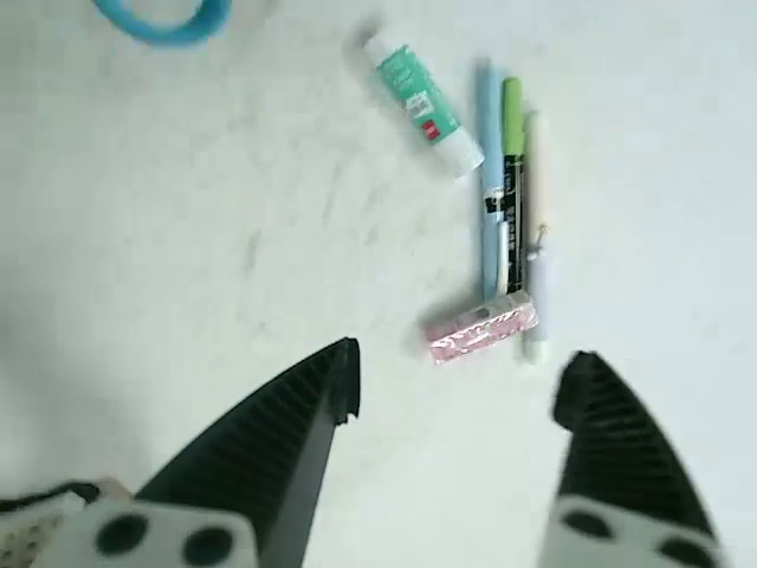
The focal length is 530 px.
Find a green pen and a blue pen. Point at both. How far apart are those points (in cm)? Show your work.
Green pen: pixel (513, 136), depth ~ 28.8 cm
Blue pen: pixel (490, 77), depth ~ 29.4 cm
Difference across the image ~ 3.6 cm
Depth difference = 29.4 - 28.8 = 0.6 cm
Distance = sqrt(difference across the image**2 + depth difference**2) = sqrt(3.6**2 + 0.6**2) = 3.6 cm
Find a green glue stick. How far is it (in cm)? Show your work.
Pixel: (403, 73)
Edges: (375, 34), (472, 170)
Size in the image = sqrt((472 - 375)**2 + (170 - 34)**2) = 167 px
Actual size ~ 8.6 cm
Distance = focal length * actual size / size in the image = 530 * 8.6 / 167 = 27.3 cm
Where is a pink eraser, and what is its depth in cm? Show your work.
Pixel: (509, 314)
Edges: (430, 347), (533, 304)
Size in the image = sqrt((533 - 430)**2 + (347 - 304)**2) = 112 px
Actual size ~ 6.1 cm
Distance = focal length * actual size / size in the image = 530 * 6.1 / 112 = 28.9 cm
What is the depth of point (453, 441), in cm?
30.4
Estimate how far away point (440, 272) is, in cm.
29.4
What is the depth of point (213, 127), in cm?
26.1
